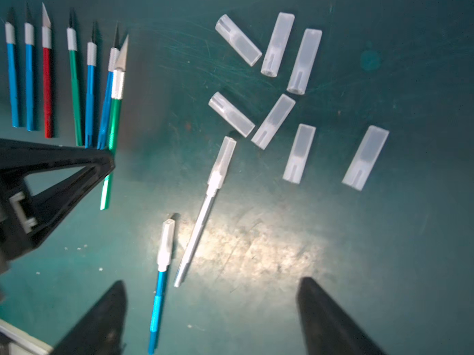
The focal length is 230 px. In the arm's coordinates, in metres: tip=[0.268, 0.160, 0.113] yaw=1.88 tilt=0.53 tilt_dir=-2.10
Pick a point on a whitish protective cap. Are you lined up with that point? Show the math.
Whitish protective cap: at (376, 134)
Spot straight below the gripper: (255, 221)
Offset right in the image ≈ 0.081 m
Offset up in the image ≈ 0.066 m
Image right, in the arm's axes = (cos(yaw), sin(yaw)) = (cos(1.88), sin(1.88)) = (-0.304, 0.953)
Image up, in the arm's axes = (-sin(yaw), cos(yaw)) = (-0.953, -0.304)
Move = offset right × image right + offset up × image up = 0.081 × (-0.304, 0.953) + 0.066 × (-0.953, -0.304) = (-0.088, 0.057) m
Goal = tip + move = (0.268, 0.160) + (-0.088, 0.057) = (0.180, 0.217) m
Length of the move = √((-0.088)² + 0.057²) = 0.105 m
Lined up (within 0.02 m)? 0.105 ≥ 0.02, so no
